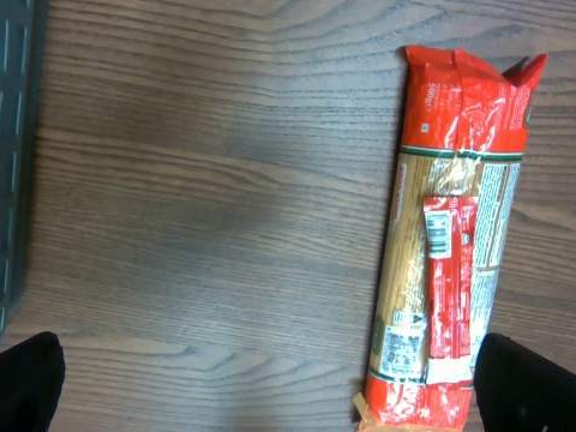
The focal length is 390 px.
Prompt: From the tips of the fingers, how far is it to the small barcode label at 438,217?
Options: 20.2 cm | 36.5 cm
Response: 20.2 cm

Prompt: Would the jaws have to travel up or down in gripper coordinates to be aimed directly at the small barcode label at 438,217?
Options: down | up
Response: down

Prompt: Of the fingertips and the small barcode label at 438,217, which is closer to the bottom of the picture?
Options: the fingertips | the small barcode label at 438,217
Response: the fingertips

